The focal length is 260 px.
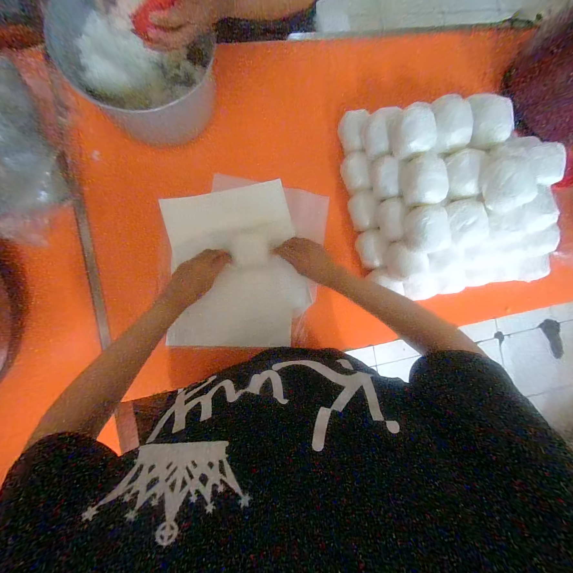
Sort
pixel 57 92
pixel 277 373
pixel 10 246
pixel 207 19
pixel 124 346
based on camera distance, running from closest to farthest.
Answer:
pixel 277 373 → pixel 124 346 → pixel 10 246 → pixel 57 92 → pixel 207 19

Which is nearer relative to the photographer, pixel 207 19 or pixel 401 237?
pixel 401 237

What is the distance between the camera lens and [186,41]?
0.498 meters

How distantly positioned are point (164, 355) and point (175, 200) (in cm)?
25.7

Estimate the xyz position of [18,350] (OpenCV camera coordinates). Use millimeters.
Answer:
(-454, 108, 438)

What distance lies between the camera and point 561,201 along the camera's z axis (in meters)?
0.525

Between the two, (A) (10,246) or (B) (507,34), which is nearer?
(A) (10,246)

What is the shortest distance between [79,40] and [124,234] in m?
0.312

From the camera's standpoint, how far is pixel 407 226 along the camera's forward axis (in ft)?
1.485

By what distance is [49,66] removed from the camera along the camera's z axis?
17.86 inches

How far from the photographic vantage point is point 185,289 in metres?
0.439

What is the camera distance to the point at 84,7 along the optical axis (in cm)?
42.0

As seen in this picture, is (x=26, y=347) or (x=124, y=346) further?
(x=26, y=347)

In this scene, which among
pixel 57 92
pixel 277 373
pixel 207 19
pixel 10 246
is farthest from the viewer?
pixel 207 19

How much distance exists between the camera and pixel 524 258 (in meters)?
0.492

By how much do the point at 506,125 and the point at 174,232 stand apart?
594 mm

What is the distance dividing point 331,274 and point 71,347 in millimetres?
547

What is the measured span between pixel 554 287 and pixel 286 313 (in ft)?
2.035

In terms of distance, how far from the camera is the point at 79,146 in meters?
0.464

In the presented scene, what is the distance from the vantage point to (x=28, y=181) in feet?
1.356

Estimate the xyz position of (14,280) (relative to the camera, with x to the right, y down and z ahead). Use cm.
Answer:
(-45.5, -1.0, 43.2)

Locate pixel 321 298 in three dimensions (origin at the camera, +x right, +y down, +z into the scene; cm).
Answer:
(6.9, 2.4, 51.2)

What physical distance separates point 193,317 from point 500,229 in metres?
0.546
